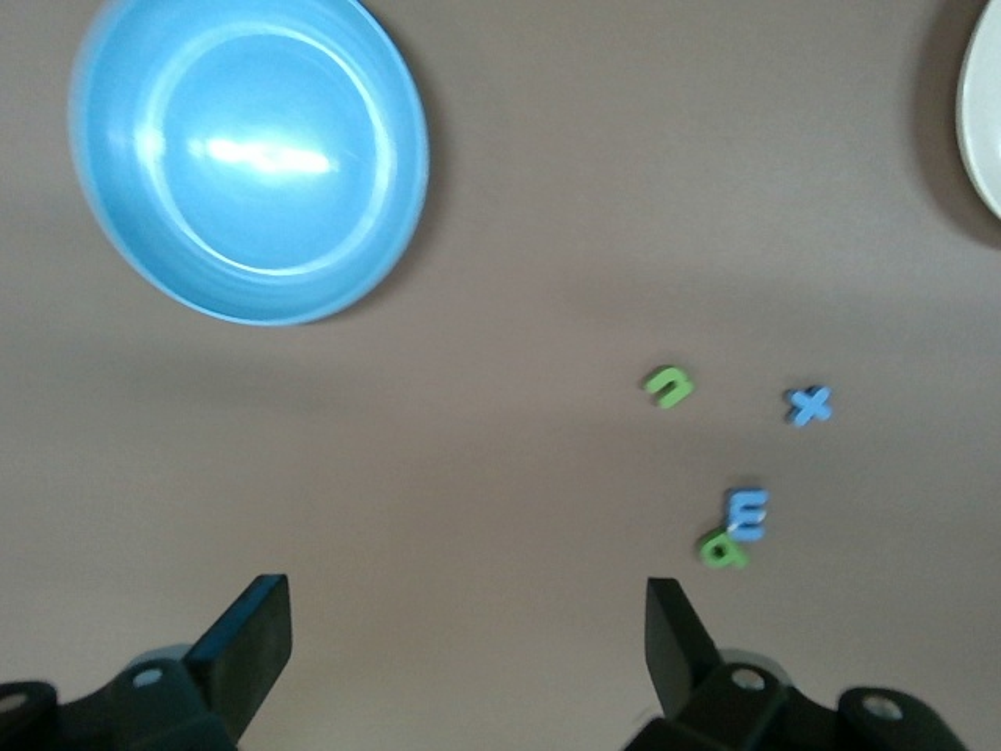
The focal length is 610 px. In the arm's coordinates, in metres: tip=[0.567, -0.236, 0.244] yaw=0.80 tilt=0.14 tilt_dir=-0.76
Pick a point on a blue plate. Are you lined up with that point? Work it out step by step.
Blue plate: pixel (247, 133)
Going straight down, the gripper lands at: (488, 393)
Offset right in the image ≈ -0.138 m
Offset up in the image ≈ 0.165 m
Image right, in the arm's axes = (cos(yaw), sin(yaw)) = (cos(0.80), sin(0.80)) = (0.697, 0.717)
Image up, in the arm's axes = (-sin(yaw), cos(yaw)) = (-0.717, 0.697)
Move = offset right × image right + offset up × image up = -0.138 × (0.697, 0.717) + 0.165 × (-0.717, 0.697) = (-0.214, 0.016) m
Target = tip + move = (0.567, -0.236) + (-0.214, 0.016) = (0.353, -0.220) m
Length of the move = √((-0.214)² + 0.016²) = 0.215 m
Lined up (within 0.02 m)? 0.215 ≥ 0.02, so no
